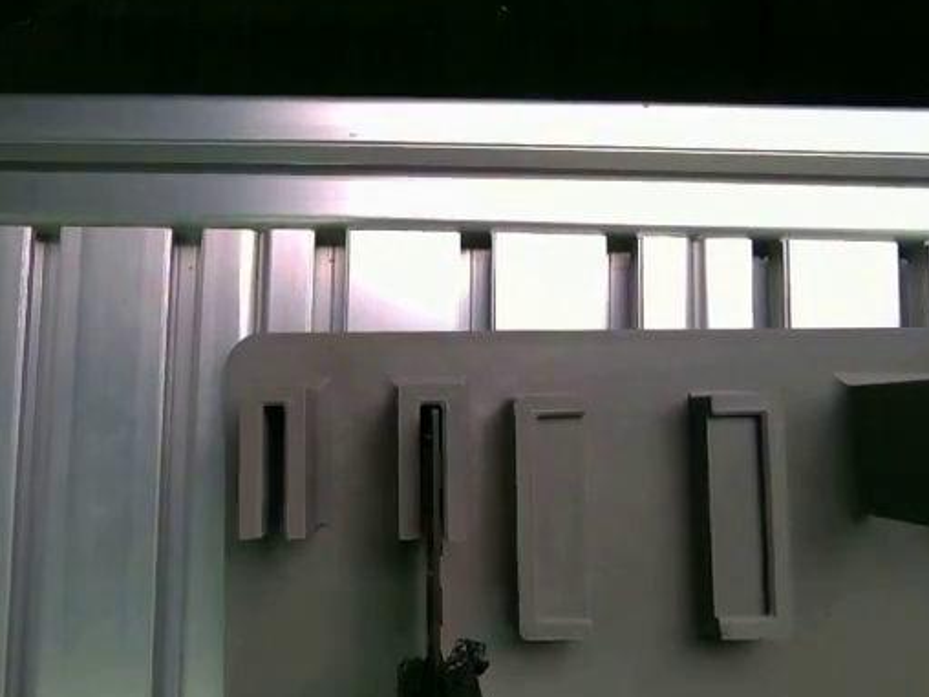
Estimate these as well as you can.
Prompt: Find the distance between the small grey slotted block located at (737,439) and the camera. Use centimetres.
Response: 17.7 centimetres.

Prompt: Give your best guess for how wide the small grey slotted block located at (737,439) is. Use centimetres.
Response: 1.9 centimetres.

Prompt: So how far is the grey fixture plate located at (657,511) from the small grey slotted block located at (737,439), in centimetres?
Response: 2.7 centimetres.

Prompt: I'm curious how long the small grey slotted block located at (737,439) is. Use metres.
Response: 0.059 metres.

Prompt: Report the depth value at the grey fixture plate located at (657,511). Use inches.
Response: 7.3 inches.

